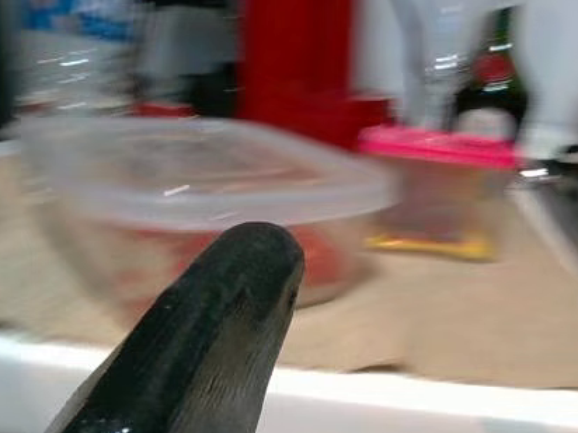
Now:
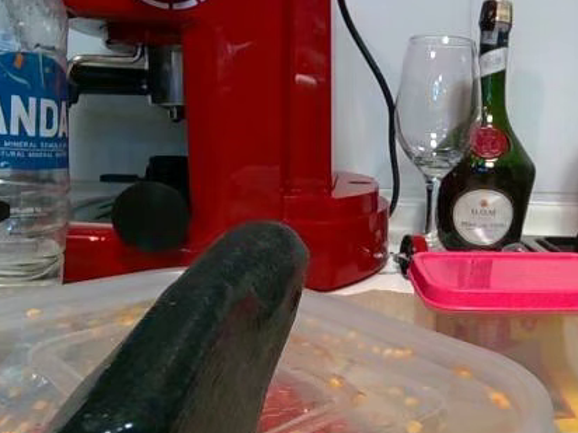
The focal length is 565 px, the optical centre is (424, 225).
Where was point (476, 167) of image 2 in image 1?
[480, 89]
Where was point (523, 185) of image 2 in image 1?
[522, 108]
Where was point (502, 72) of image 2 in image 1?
[519, 6]
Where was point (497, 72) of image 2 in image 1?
[509, 6]
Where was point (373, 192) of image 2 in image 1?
[387, 103]
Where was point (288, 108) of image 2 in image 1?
[318, 25]
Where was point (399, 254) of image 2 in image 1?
hidden
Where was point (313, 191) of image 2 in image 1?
[335, 96]
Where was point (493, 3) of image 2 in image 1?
out of view
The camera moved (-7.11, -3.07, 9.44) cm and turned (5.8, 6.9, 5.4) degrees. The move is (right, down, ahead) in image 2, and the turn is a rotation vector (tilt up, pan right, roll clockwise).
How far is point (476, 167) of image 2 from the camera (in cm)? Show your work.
Same point in image 1: (480, 89)
Lens distortion: small
Without the rotation = (480, 89) rotated by (-5.8, -6.9, -5.4) degrees = (401, 147)
Parallax in x = 401 - 476 = -75 px
Pixels from centre = 401 - 424 = -23 px
Depth = (focal length * move right - pixels from centre * move ahead) / parallax = (565 * (-7.11) - (-23) * 9.44) / (-75) = (-4017.15 - (-217.12)) / (-75) = -3800.03 / (-75) = 50.7 cm
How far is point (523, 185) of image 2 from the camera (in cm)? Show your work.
Same point in image 1: (522, 108)
Lens distortion: small
Without the rotation = (522, 108) rotated by (-5.8, -6.9, -5.4) degrees = (444, 162)
Parallax in x = 444 - 523 = -79 px
Pixels from centre = 444 - 424 = 20 px
Depth = (focal length * move right - pixels from centre * move ahead) / parallax = (565 * (-7.11) - 20 * 9.44) / (-79) = (-4017.15 - 188.8) / (-79) = -4205.95 / (-79) = 53.2 cm
